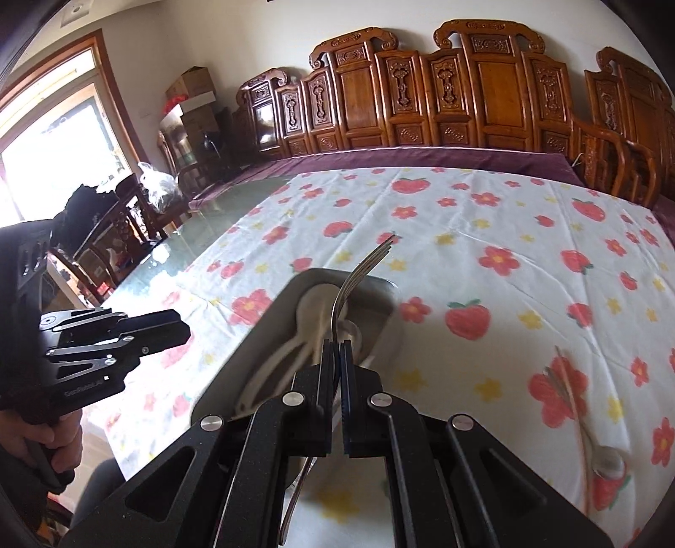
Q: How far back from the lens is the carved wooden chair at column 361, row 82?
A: 40.0 in
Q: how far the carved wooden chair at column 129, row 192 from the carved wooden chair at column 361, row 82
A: 50.2 in
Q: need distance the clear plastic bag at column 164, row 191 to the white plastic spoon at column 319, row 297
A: 72.8 in
